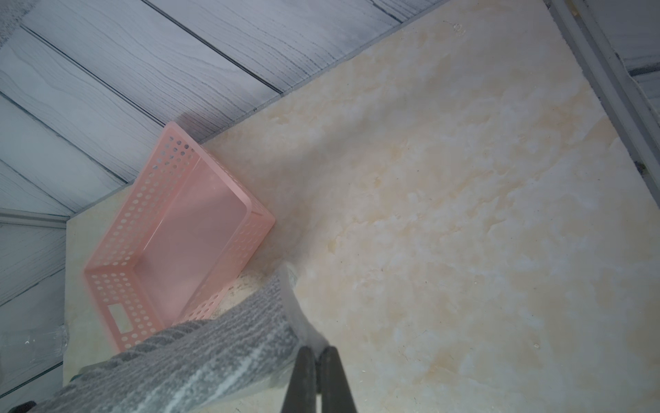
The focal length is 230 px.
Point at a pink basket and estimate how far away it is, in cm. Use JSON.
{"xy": [191, 225], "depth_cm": 45.8}
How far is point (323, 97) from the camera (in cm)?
39.7
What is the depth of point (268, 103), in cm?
44.2
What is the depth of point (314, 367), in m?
0.081
